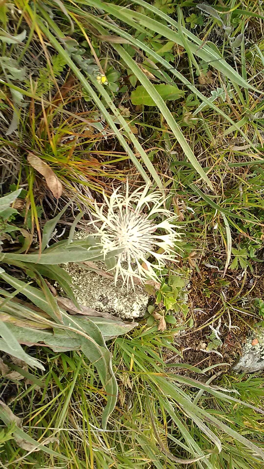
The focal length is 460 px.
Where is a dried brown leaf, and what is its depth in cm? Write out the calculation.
Pixel: (82, 309)
Edge pixels: (58, 302), (118, 320)
Apparent size = √((118 - 58)² + (320 - 302)²) = 63 px
Physical size ≈ 4.7 cm
Depth = focal length × physical size / apparent size = 460 × 4.7 / 63 = 34.3 cm
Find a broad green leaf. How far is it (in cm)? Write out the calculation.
Pixel: (61, 256)
Edge pixels: (3, 259), (122, 251)
Apparent size = √((122 - 3)² + (259 - 251)²) = 119 px
Physical size ≈ 7.5 cm
Depth = focal length × physical size / apparent size = 460 × 7.5 / 119 = 29.0 cm
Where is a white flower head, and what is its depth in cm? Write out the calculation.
Pixel: (136, 232)
Edge pixels: (119, 188), (152, 279)
Apparent size = √((152 - 119)² + (279 - 188)²) = 97 px
Physical size ≈ 5.7 cm
Depth = focal length × physical size / apparent size = 460 × 5.7 / 97 = 27.0 cm
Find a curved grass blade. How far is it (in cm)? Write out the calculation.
Pixel: (107, 113)
Edge pixels: (29, 10), (162, 187)
Apparent size = √((162 - 29)² + (187 - 10)²) = 221 px
Physical size ≈ 14.4 cm
Depth = focal length × physical size / apparent size = 460 × 14.4 / 221 = 30.0 cm
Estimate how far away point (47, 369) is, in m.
0.36
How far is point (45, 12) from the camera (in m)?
0.30
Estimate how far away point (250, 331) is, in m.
0.48
